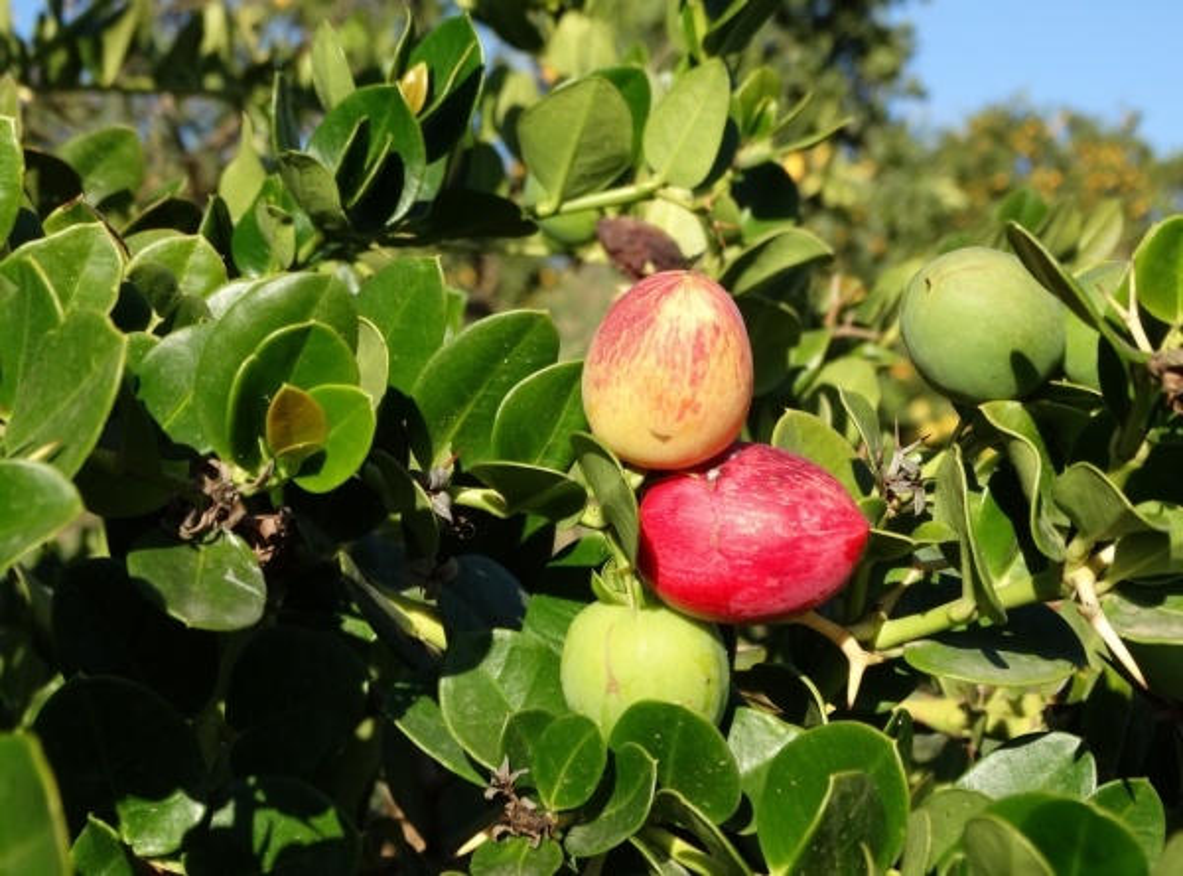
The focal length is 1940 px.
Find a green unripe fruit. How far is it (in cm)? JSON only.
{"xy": [641, 663], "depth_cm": 39.5}
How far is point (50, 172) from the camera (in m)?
0.54
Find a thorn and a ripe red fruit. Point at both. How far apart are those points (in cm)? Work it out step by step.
Thorn: pixel (846, 650), depth ≈ 41.6 cm
Ripe red fruit: pixel (750, 537), depth ≈ 39.0 cm
Gap across the image ≈ 3.4 cm
Depth gap = 41.6 - 39.0 = 2.6 cm
Total distance = √(gap across the image² + depth gap²) = √(3.4² + 2.6²) = 4.3 cm
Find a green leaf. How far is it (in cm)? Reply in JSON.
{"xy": [255, 330], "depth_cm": 39.5}
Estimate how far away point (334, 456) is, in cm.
39.2
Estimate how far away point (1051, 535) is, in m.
0.39
